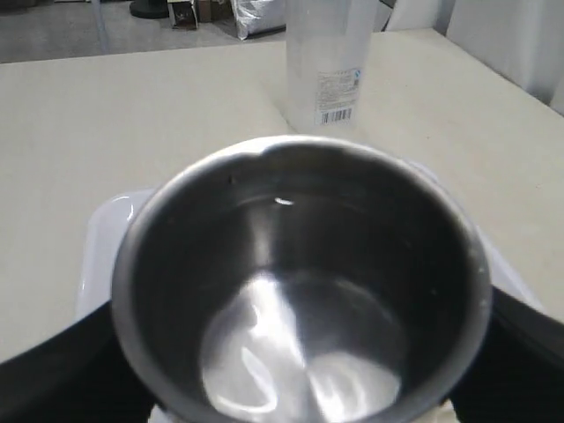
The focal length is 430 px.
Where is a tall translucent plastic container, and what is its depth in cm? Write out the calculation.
Pixel: (328, 31)
Opposite edges: (287, 66), (363, 66)
Size in the image = 363 - 287 = 76 px
Actual size: about 6.6 cm
Depth = focal length * actual size / size in the image = 430 * 6.6 / 76 = 37.3 cm
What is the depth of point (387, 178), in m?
0.10
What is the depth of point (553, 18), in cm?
45.1
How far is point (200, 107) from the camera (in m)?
0.45
